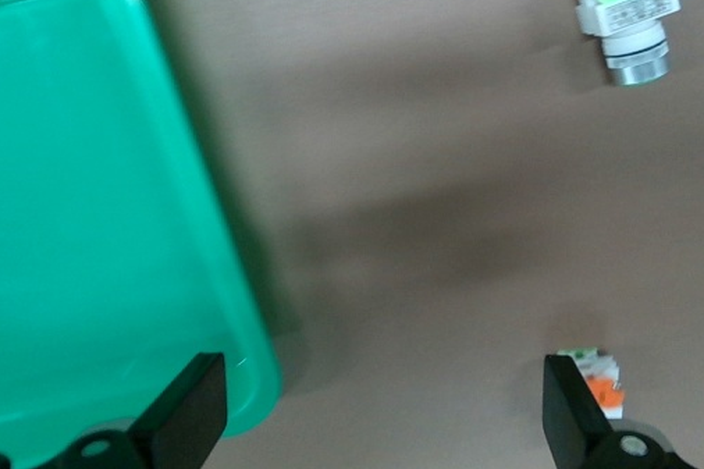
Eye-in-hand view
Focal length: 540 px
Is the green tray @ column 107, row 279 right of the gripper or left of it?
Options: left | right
left
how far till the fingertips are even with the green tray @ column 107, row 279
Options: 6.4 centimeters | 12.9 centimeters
12.9 centimeters
